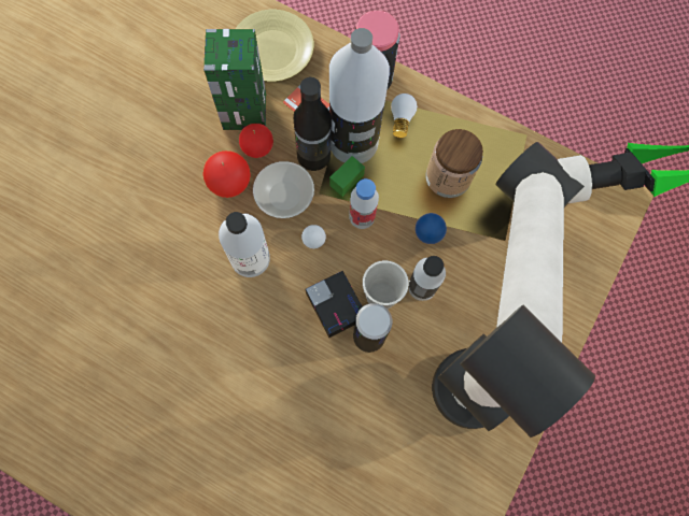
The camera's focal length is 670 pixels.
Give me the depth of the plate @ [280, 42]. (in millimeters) Roughly 1249mm from the viewpoint.
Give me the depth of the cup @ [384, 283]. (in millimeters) Roughly 1119mm from the viewpoint.
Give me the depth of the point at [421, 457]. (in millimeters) Roughly 1044mm from the viewpoint.
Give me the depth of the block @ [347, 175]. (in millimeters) Roughly 1138mm from the viewpoint.
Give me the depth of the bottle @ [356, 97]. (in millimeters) Roughly 964mm from the viewpoint.
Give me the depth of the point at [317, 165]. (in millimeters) Roughly 1157mm from the viewpoint.
